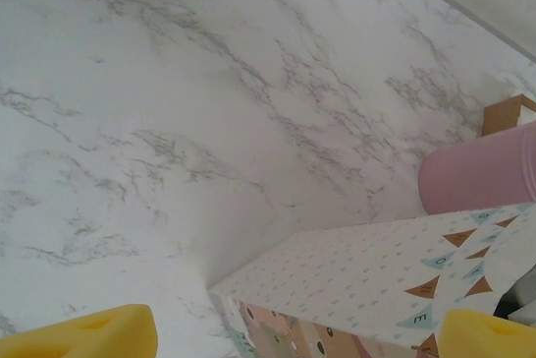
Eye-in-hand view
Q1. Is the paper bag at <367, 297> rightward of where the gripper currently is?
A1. yes

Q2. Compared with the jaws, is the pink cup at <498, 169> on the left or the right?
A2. I'm going with right.

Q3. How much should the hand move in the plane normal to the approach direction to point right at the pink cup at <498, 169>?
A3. Move the gripper 0.206 m right and 0.086 m down.

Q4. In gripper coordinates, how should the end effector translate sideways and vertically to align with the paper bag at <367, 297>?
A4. It's 0.033 m right and 0.057 m down.

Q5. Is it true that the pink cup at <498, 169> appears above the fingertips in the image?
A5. Yes.

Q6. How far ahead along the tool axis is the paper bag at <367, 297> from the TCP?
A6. 0.074 m forward.

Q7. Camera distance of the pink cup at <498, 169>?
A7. Approximately 0.398 m.

